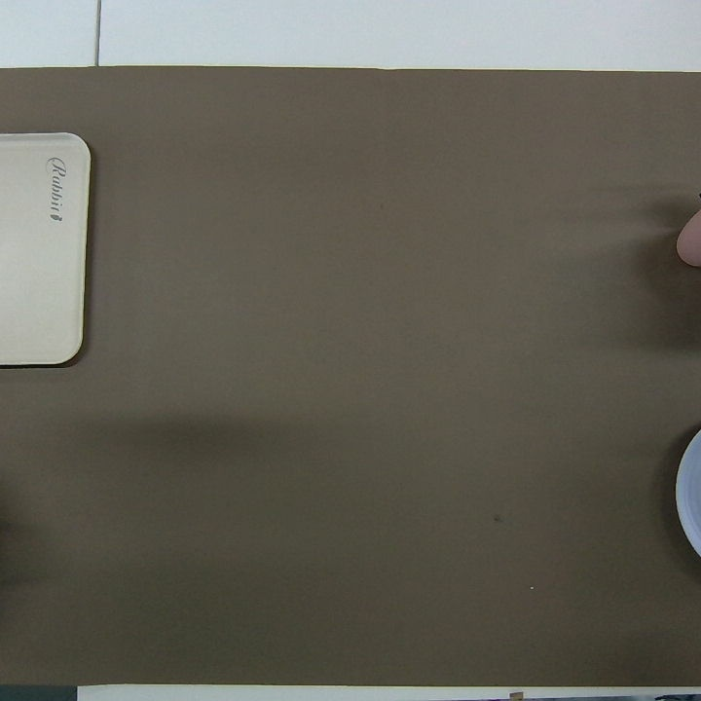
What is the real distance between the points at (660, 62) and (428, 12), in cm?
32.3
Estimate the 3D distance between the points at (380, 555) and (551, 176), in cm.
54.0
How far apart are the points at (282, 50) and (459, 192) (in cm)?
30.9
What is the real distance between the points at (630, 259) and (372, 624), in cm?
57.1
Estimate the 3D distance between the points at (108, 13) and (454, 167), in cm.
52.0
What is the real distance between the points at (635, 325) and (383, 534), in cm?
41.9
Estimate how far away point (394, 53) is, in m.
0.908
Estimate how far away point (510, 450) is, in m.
0.843
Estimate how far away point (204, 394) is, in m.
0.853
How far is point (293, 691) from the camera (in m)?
0.811
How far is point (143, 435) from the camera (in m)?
0.848
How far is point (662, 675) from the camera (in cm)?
81.3
